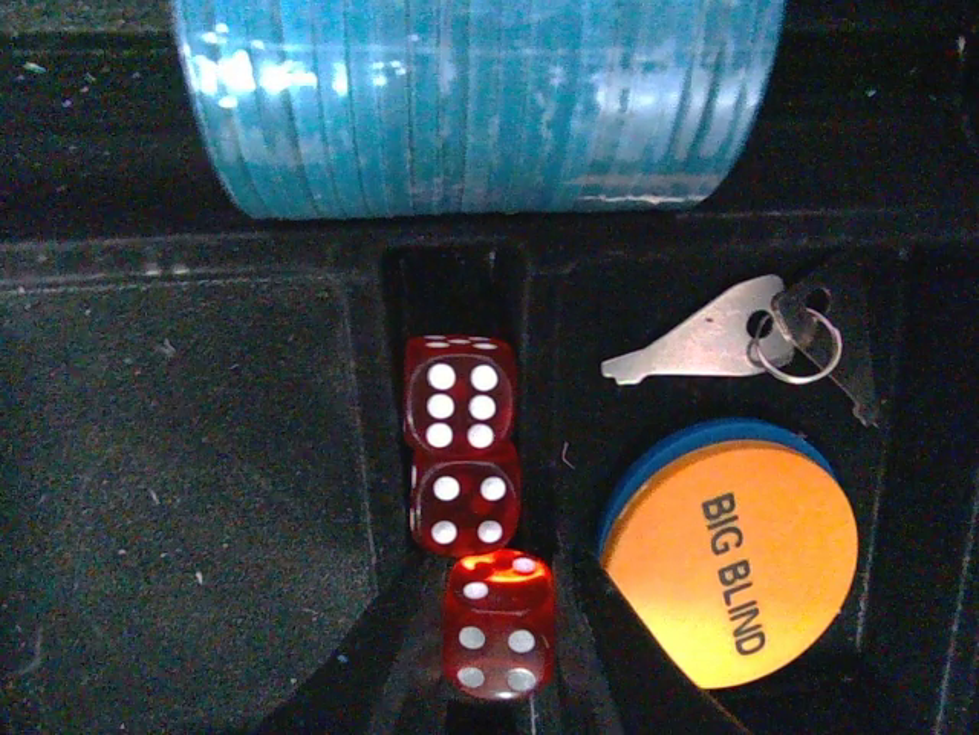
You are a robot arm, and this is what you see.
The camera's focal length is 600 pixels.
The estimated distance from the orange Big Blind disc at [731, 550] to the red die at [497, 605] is 4.7 cm.
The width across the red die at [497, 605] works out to 1.6 cm.
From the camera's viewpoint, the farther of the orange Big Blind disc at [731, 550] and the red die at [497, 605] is the orange Big Blind disc.
